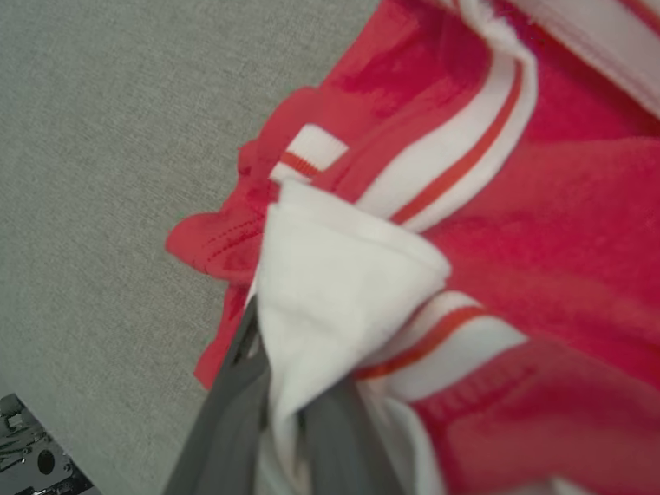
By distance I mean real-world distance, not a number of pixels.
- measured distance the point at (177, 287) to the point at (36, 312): 97 millimetres.
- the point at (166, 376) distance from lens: 175 millimetres.
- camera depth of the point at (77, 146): 218 millimetres.
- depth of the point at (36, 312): 210 millimetres.
